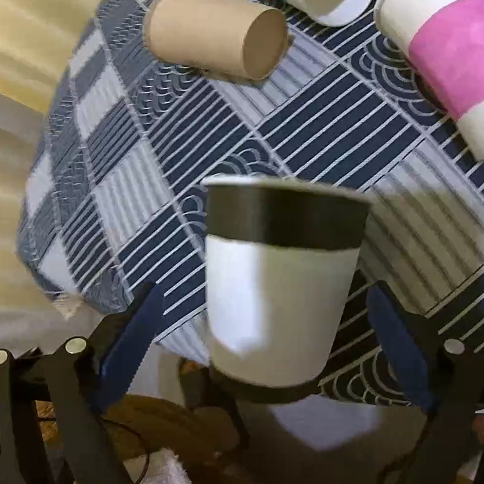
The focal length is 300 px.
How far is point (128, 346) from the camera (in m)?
0.080
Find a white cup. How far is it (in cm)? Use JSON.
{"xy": [284, 242], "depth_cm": 10.3}
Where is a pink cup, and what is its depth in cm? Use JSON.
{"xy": [437, 11], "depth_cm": 9.6}
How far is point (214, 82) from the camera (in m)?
0.217
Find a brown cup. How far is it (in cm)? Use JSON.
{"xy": [194, 27], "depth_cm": 16.7}
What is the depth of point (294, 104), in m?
0.185
